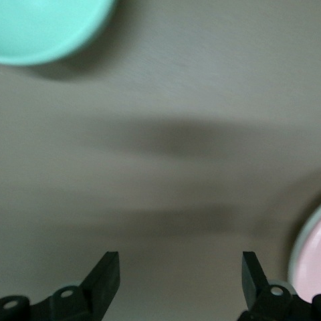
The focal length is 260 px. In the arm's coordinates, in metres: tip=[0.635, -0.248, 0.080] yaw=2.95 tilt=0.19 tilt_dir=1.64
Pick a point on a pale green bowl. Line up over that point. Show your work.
Pale green bowl: pixel (35, 27)
Spot straight below the gripper: (181, 202)
Gap right in the picture ≈ -0.104 m
Gap up in the picture ≈ 0.151 m
Picture right, in the arm's axes = (cos(yaw), sin(yaw)) = (cos(2.95), sin(2.95)) = (-0.982, 0.190)
Picture up, in the arm's axes = (-sin(yaw), cos(yaw)) = (-0.190, -0.982)
Move = gap right · picture right + gap up · picture up = -0.104 · (-0.982, 0.190) + 0.151 · (-0.190, -0.982) = (0.073, -0.168) m
Target = tip + move = (0.635, -0.248) + (0.073, -0.168) = (0.708, -0.416) m
Distance to move = √(0.073² + (-0.168)²) = 0.183 m
Already lined up (within 0.02 m)? 0.183 ≥ 0.02, so no
